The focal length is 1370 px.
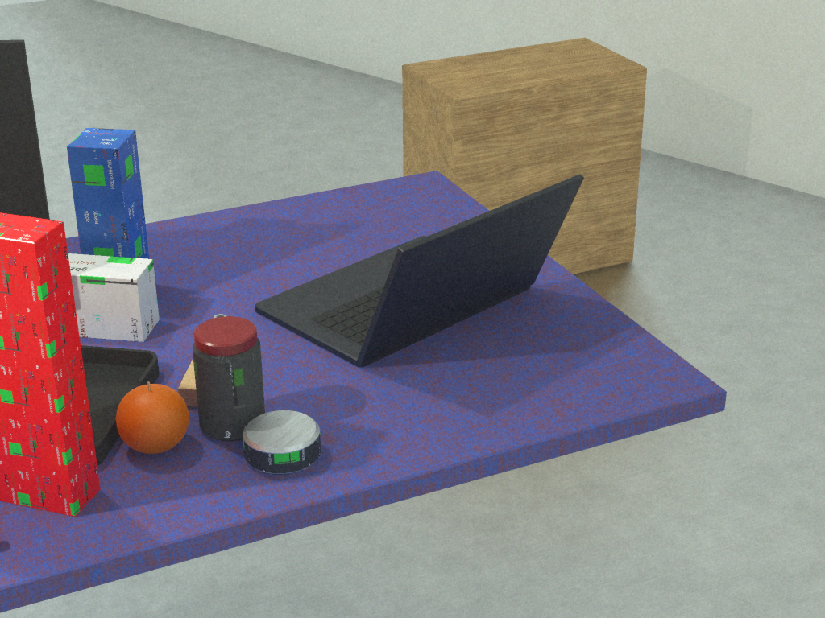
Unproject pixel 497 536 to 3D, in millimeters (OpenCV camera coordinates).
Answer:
(155, 414, 2484)

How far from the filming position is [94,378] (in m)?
1.67

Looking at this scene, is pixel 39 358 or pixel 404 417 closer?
pixel 39 358

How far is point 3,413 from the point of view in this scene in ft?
4.55

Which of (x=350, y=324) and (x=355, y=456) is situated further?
(x=350, y=324)

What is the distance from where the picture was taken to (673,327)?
125.43 inches

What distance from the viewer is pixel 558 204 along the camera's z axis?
1749 millimetres

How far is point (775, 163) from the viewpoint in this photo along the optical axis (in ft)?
12.90

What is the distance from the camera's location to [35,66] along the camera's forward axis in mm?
5016

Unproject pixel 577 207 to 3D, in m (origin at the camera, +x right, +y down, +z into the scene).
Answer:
(0.404, -0.250, 3.351)

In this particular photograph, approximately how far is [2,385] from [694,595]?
1.38m

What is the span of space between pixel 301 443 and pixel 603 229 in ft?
6.75

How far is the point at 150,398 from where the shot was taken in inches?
58.73

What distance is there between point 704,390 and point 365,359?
16.21 inches

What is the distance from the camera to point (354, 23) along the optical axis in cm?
485.6

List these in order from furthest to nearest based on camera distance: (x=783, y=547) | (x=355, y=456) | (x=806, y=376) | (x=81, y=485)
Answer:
(x=806, y=376) → (x=783, y=547) → (x=355, y=456) → (x=81, y=485)

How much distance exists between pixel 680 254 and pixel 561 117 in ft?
1.85
